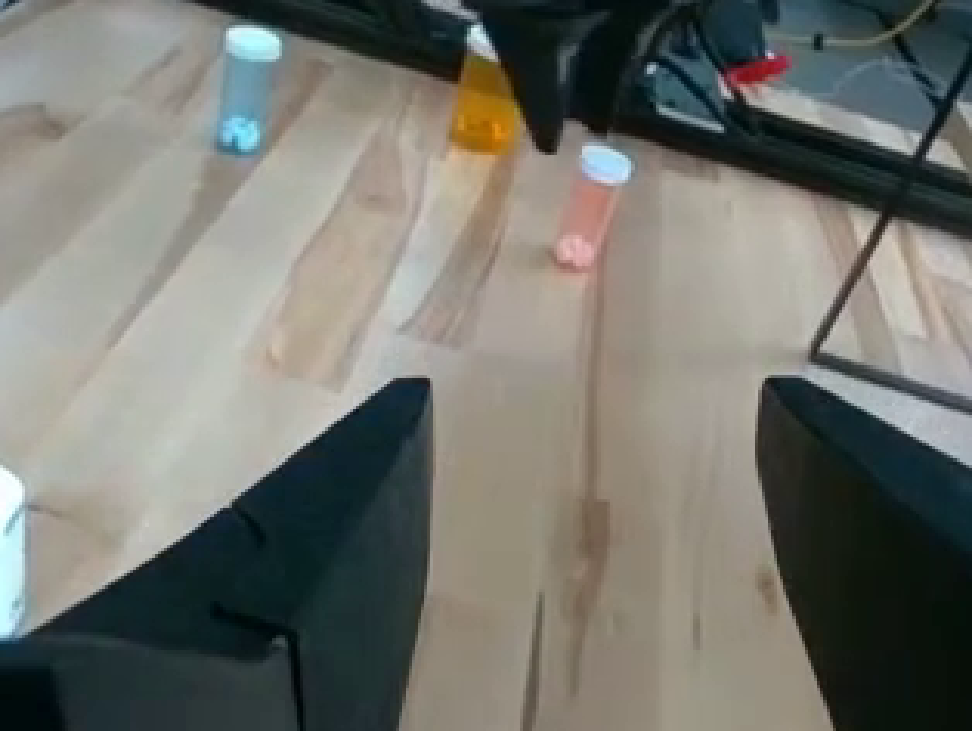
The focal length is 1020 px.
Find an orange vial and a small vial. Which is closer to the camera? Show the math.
Orange vial: pixel (487, 113), depth ≈ 60.1 cm
Small vial: pixel (605, 162), depth ≈ 50.5 cm
Comparison: 50.5 < 60.1
Closer: small vial
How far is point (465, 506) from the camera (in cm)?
36.6
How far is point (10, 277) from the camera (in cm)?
40.2
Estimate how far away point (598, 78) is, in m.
0.483
